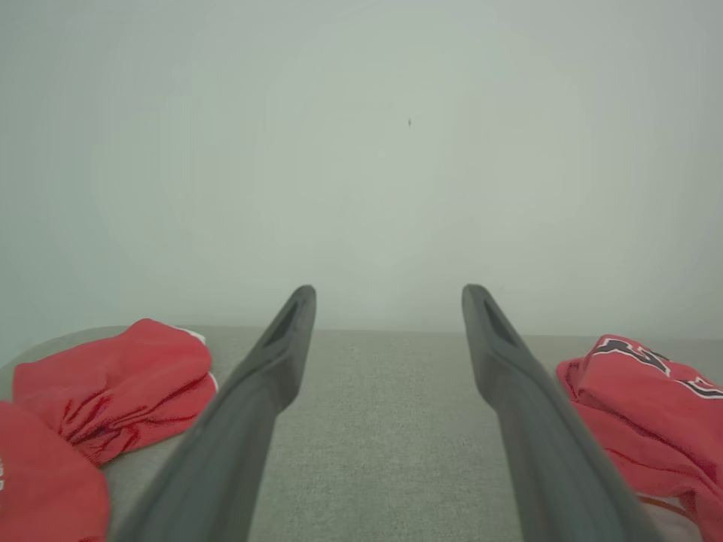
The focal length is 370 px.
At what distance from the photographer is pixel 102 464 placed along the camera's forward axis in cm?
24.2

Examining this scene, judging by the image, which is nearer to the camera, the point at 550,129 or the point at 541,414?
the point at 541,414

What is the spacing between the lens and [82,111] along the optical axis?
0.494 meters

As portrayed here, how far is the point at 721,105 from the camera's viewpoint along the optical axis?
50.1 cm

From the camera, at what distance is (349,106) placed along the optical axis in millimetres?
499

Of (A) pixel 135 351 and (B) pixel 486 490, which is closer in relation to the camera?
(B) pixel 486 490

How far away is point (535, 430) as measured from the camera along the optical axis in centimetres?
6.2

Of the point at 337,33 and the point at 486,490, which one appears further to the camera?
the point at 337,33

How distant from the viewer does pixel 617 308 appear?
23.71 inches

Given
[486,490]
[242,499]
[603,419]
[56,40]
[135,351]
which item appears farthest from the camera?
[56,40]

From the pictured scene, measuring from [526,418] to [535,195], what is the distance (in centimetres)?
55.0

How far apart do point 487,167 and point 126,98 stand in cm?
50.0

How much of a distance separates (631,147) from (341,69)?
1.453ft

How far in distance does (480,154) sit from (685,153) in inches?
13.13

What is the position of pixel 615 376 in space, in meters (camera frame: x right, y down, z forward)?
(0.163, 0.067, 0.215)

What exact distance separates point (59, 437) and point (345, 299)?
401mm

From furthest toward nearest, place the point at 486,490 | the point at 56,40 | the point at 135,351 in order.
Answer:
the point at 56,40 > the point at 135,351 > the point at 486,490

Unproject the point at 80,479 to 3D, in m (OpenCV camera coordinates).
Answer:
(-0.167, 0.124, 0.211)

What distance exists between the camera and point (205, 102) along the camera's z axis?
0.494 m

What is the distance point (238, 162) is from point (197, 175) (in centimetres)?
6.1

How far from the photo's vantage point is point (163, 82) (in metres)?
0.486

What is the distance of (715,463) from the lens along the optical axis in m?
0.144

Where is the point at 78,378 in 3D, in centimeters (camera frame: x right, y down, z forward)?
(-23.1, 8.8, 29.8)
